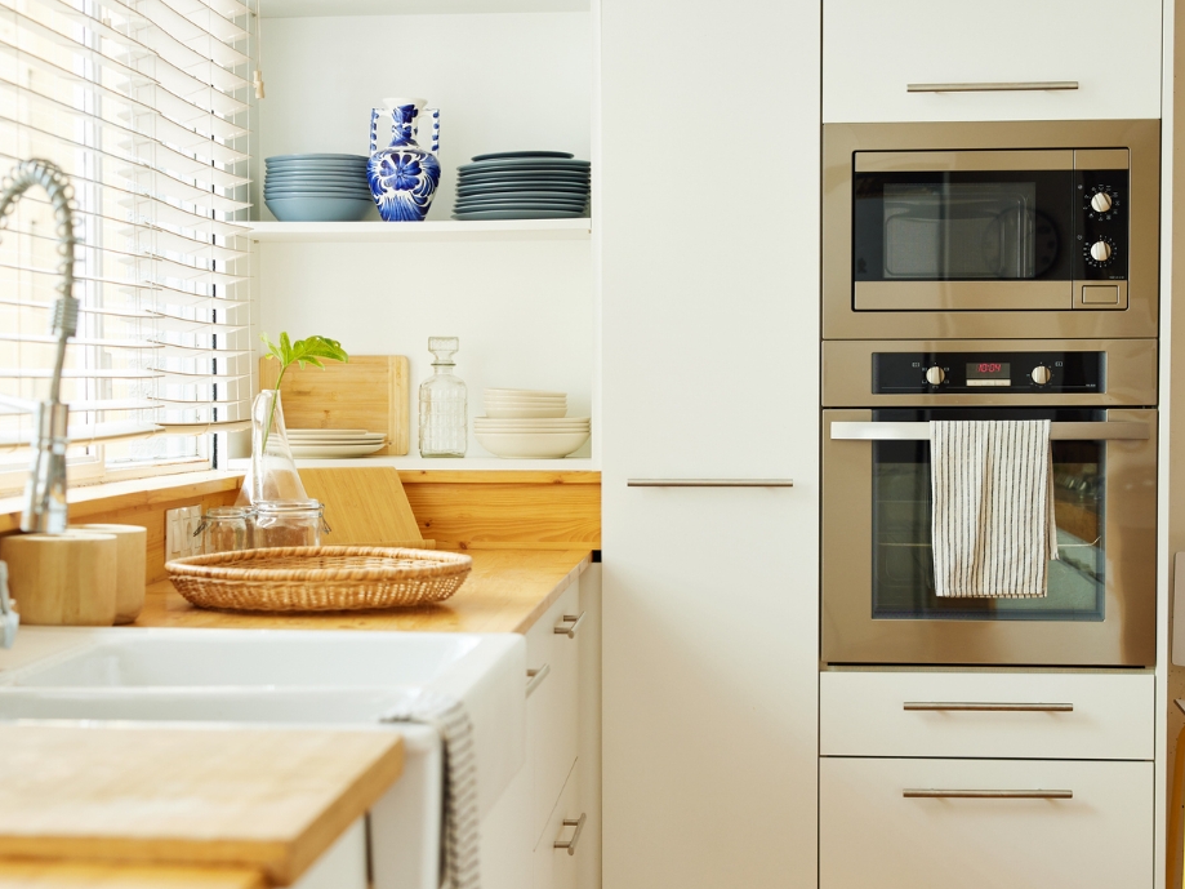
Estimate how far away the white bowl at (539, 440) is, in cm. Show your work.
Opposite edges: (477, 440), (587, 439)
Actual size ≈ 22.0 cm
Size in the image = √((587 − 477)² + (440 − 439)²) = 110 px
Focal length ≈ 1450 px
Depth = focal length × actual size / size in the image = 1450 × 22.0 / 110 = 290.0 cm
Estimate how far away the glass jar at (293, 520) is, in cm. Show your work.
Opposite edges: (252, 530), (327, 527)
Actual size ≈ 11.9 cm
Size in the image = √((327 − 252)² + (530 − 527)²) = 75 px
Depth = focal length × actual size / size in the image = 1450 × 11.9 / 75 = 230.1 cm
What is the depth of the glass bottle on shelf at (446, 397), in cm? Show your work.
Opposite edges: (445, 336), (443, 456)
Actual size ≈ 24.5 cm
Size in the image = √((445 − 443)² + (456 − 336)²) = 120 px
Depth = focal length × actual size / size in the image = 1450 × 24.5 / 120 = 296.0 cm
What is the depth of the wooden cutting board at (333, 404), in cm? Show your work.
Opposite edges: (257, 385), (410, 385)
Actual size ≈ 32.3 cm
Size in the image = 410 − 257 = 153 px
Depth = focal length × actual size / size in the image = 1450 × 32.3 / 153 = 306.1 cm
